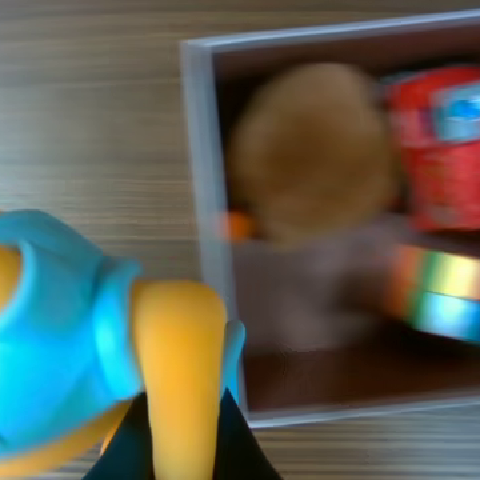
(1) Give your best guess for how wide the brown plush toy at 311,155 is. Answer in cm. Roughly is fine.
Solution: 9
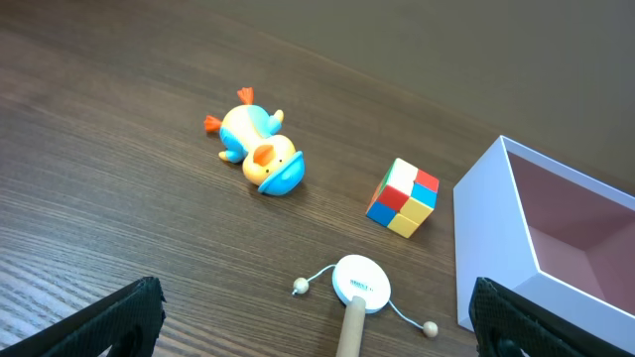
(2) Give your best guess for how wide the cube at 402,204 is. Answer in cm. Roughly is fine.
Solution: 5
